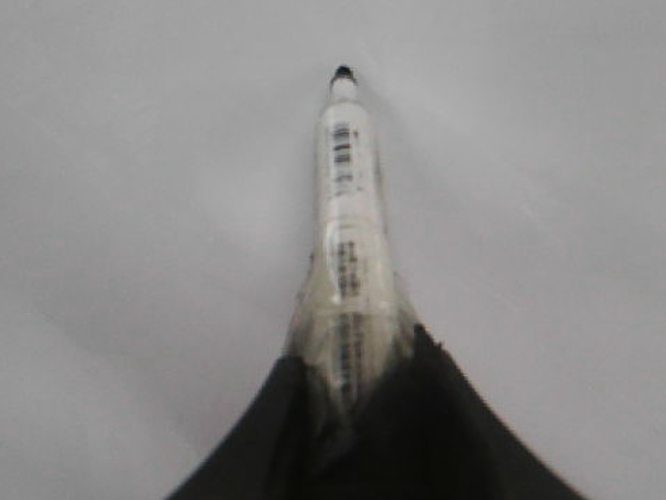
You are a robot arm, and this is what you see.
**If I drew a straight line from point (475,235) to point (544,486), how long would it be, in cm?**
13.2 cm.

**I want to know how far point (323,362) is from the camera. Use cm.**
11.5 cm.

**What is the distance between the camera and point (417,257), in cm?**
20.5 cm.

